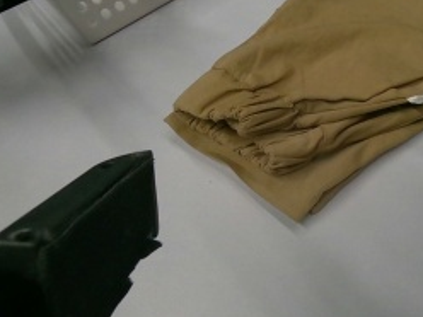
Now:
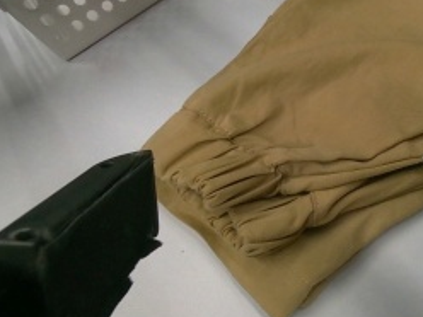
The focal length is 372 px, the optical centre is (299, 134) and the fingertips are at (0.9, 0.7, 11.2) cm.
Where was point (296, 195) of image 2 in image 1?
[308, 128]
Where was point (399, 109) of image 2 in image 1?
[388, 68]
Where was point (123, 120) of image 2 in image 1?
[150, 88]
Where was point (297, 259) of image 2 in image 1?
[309, 176]
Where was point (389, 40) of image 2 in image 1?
[378, 22]
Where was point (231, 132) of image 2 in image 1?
[253, 85]
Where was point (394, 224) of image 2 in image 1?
[386, 150]
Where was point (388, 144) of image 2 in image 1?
[380, 89]
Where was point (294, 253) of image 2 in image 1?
[306, 172]
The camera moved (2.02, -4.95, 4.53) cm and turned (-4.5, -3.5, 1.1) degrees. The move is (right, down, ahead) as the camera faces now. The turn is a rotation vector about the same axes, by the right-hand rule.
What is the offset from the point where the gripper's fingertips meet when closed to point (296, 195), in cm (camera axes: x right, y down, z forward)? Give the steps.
Match in image 1: (308, 128)
Lens distortion: small
Without the rotation = (308, 128) rotated by (4.5, 3.5, -1.1) degrees = (330, 98)
Shift in y = 98 - 195 = -97 px
Pixels from centre = 98 - 134 = -36 px
Depth = (focal length * move down - pixels from centre * move ahead) / shift = (372 * (-4.95) - (-36) * 4.53) / (-97) = (-1841.4 - (-163.08)) / (-97) = -1678.32 / (-97) = 17.3 cm
Right of the camera = (x - centre x) * depth / focal length = (296 - 299) * 17.3 / 372 = -0.1 cm
Down from the camera = (y - centre y) * depth / focal length = (195 - 134) * 17.3 / 372 = 2.8 cm
Offset = (right, down, depth) - fingertips = (-0.1, 2.8, 17.3) - (0.9, 0.7, 11.2) = (-1.0, 2.1, 6.1) cm
If I closed now, would that point be between the fingertips? no
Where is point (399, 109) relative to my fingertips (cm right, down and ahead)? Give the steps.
Match in image 1: (388, 68)
Lens distortion: small
Without the rotation = (388, 68) rotated by (4.5, 3.5, -1.1) degrees = (413, 34)
Shift in y = 34 - 109 = -75 px
Pixels from centre = 34 - 134 = -100 px
Depth = (focal length * move down - pixels from centre * move ahead) / shift = (372 * (-4.95) - (-100) * 4.53) / (-75) = (-1841.4 - (-453)) / (-75) = -1388.4 / (-75) = 18.5 cm
Right of the camera = (x - centre x) * depth / focal length = (399 - 299) * 18.5 / 372 = 5.0 cm
Down from the camera = (y - centre y) * depth / focal length = (109 - 134) * 18.5 / 372 = -1.2 cm
Offset = (right, down, depth) - fingertips = (5.0, -1.2, 18.5) - (0.9, 0.7, 11.2) = (4.1, -1.9, 7.3) cm
If I closed now, would that point be between the fingertips? no
